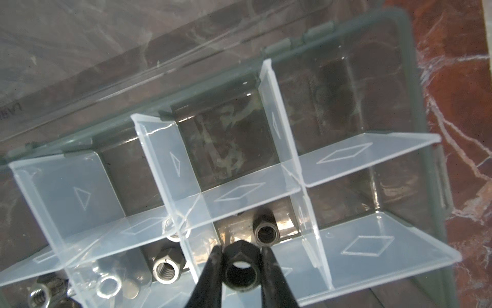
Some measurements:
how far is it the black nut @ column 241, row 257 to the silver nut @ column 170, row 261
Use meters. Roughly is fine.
0.10 m.
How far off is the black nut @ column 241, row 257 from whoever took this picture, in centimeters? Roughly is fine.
8 cm.
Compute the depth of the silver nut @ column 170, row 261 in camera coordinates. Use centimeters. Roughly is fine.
15 cm.
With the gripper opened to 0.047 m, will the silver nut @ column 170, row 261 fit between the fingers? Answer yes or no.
Yes.
